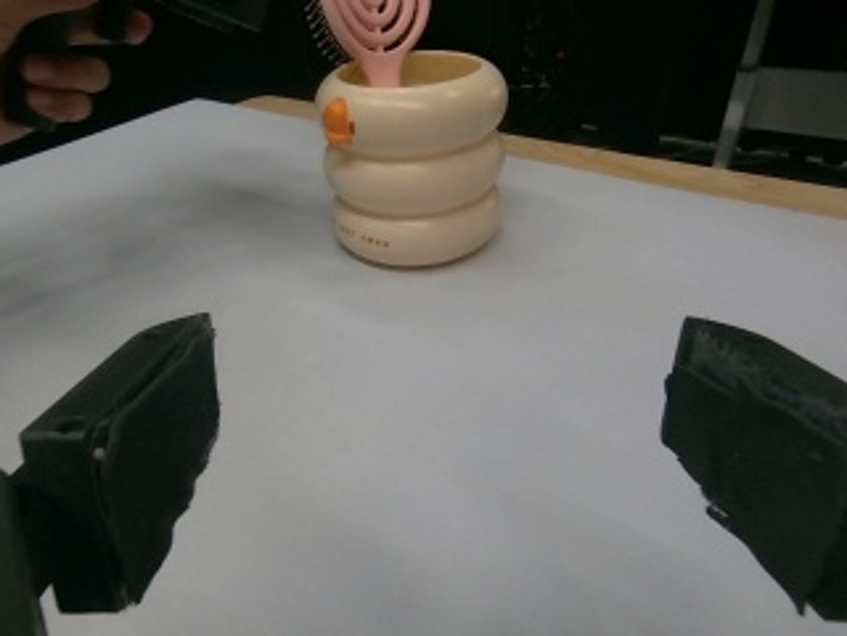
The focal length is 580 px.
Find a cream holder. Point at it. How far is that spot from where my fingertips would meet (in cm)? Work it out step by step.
Where the fingertips would meet: pixel (428, 351), depth ≈ 11.2 cm
Cream holder: pixel (416, 149), depth ≈ 28.2 cm
Forward = object depth - fingertip depth = 28.2 - 11.2 = 17.0 cm
Right of the fingertips ≈ 0.8 cm
Down from the fingertips ≈ -8.9 cm
Distance = √(forward² + right² + down²) = √(17.0² + 0.8² + (-8.9)²) = 19.2 cm
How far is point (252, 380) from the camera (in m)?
0.262
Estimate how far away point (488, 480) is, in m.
0.207
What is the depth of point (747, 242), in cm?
32.2
